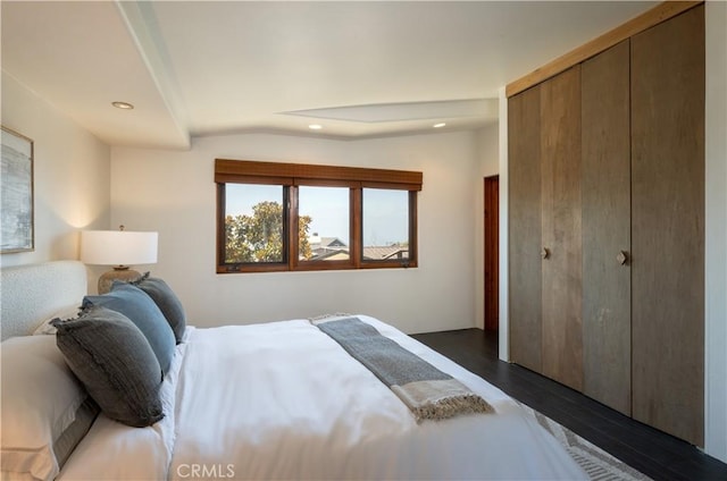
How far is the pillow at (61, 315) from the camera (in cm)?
193.8
